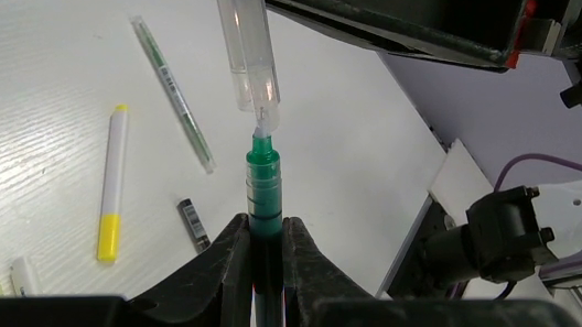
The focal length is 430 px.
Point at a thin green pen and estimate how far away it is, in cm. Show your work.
Position in the image: (143, 33)
Edges: (135, 17), (212, 169)
Size in the image = sqrt((212 - 135)^2 + (169 - 17)^2) = 170 px
True size ≈ 15.7 cm
Distance from the camera = focal length * true size / size in the image = 430 * 15.7 / 170 = 39.7 cm
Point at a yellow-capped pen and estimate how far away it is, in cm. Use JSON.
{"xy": [109, 231], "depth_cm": 29.0}
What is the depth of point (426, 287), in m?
0.50
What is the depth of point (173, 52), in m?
0.40
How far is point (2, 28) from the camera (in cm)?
30.4
